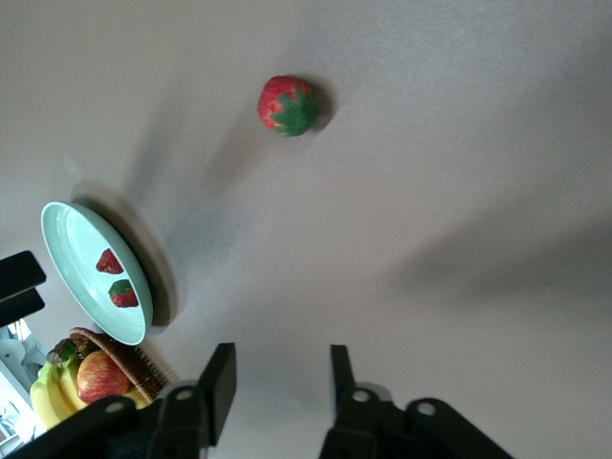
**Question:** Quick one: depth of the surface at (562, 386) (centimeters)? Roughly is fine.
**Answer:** 20 cm

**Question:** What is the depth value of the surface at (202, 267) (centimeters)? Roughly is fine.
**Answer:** 35 cm

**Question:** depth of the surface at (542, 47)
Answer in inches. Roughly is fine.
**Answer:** 6 in

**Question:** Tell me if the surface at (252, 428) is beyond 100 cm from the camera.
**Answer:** No

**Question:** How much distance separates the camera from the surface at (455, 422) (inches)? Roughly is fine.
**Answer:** 4 in

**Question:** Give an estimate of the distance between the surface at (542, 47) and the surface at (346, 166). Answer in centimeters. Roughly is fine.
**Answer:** 11 cm

